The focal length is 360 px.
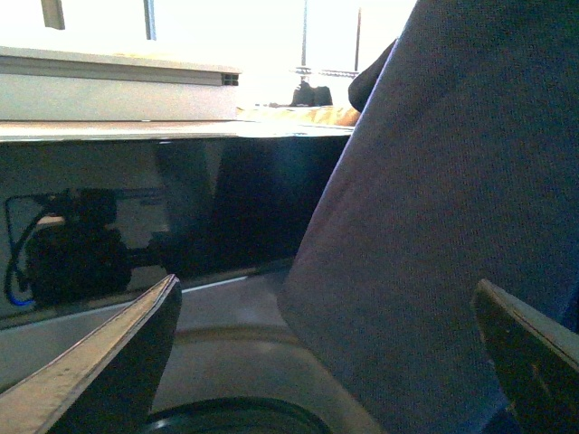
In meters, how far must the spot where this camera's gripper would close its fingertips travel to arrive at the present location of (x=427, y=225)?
0.06

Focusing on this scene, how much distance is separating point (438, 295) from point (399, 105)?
0.259 ft

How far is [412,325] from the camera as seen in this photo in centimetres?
14.5

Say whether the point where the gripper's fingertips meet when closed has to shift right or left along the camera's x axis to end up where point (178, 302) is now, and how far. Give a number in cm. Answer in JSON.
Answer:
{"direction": "left", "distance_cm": 4.1}

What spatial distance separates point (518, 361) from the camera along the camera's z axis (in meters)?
0.08

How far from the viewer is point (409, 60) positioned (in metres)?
0.15

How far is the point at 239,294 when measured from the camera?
0.26 m

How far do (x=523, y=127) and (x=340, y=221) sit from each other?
85mm

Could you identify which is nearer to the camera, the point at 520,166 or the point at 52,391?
the point at 52,391

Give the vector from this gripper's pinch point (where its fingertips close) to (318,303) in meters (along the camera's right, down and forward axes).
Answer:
(0.005, 0.024, 0.089)

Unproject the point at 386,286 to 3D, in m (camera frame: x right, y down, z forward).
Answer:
(0.042, 0.028, 0.156)

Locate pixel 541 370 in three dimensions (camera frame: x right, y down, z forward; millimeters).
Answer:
(53, 31, 75)

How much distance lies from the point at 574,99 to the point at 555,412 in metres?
0.10

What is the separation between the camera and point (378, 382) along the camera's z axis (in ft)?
0.52

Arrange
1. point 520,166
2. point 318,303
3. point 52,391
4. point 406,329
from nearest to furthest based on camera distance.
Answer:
1. point 52,391
2. point 520,166
3. point 406,329
4. point 318,303

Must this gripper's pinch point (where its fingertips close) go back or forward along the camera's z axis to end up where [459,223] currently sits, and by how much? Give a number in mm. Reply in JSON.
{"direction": "forward", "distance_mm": 31}

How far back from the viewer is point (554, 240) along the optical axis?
0.12 metres

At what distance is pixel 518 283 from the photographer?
0.12m

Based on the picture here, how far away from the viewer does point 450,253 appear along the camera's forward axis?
13.5 centimetres

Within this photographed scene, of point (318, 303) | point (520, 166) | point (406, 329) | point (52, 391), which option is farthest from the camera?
point (318, 303)

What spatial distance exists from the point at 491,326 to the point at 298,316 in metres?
0.13

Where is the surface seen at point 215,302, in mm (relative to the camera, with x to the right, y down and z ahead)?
(-51, 56, 252)

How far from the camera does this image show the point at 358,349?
0.17m

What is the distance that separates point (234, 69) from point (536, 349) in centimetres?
68.4

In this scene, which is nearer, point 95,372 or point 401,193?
point 95,372

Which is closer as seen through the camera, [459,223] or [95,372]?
[95,372]

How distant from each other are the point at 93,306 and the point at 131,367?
158 mm
